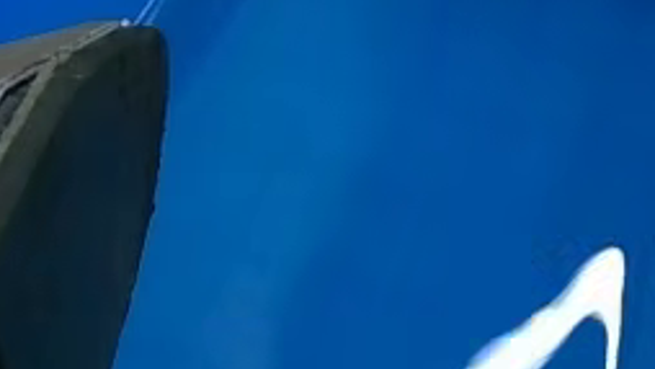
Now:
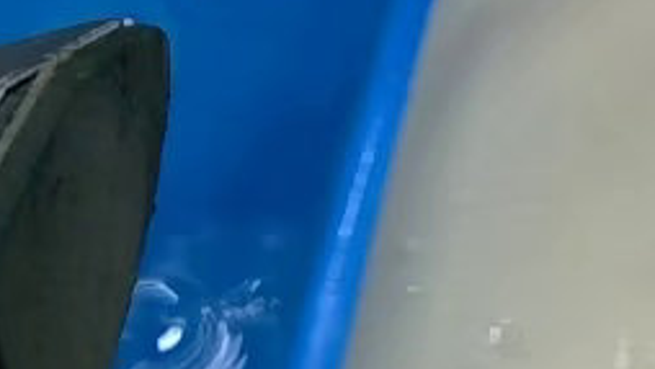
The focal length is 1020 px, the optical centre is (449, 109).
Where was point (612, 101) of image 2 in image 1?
out of view
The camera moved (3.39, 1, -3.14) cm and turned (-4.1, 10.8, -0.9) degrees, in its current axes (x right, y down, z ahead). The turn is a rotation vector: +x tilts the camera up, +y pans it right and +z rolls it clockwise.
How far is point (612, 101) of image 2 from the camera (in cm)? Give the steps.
In image 1: out of view, so can't triangulate
Depth by eye: about 35.0 cm
